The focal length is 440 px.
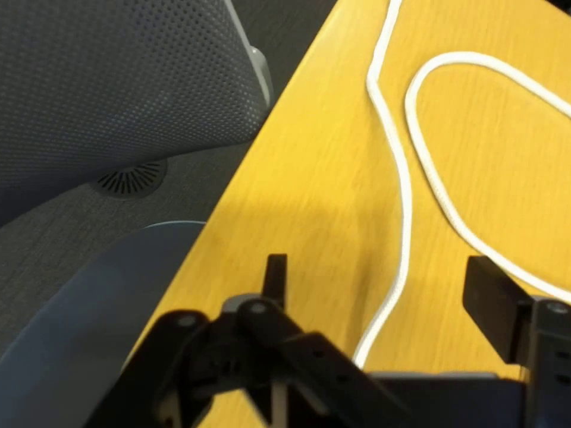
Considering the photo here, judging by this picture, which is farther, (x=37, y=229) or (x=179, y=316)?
(x=37, y=229)

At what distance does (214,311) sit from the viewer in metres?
0.208

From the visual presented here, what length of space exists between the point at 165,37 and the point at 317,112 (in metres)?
0.099

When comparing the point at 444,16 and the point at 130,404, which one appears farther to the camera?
the point at 444,16

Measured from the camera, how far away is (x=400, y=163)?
246 mm

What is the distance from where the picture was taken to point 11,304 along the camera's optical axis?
102.7 centimetres

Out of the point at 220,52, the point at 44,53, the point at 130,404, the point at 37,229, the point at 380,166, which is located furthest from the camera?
the point at 37,229

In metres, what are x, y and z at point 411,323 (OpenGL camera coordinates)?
(0.067, -0.058, -0.228)

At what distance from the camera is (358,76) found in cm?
26.1

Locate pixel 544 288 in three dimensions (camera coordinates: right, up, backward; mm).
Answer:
(150, -43, -249)

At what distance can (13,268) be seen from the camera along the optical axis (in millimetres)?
1045

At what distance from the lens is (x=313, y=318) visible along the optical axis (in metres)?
0.217

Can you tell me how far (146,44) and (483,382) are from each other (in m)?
0.164

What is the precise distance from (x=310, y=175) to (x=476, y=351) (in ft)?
0.427

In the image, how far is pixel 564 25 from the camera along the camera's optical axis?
31.7cm

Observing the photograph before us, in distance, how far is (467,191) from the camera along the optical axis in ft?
0.843

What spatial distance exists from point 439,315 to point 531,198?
10.1 cm
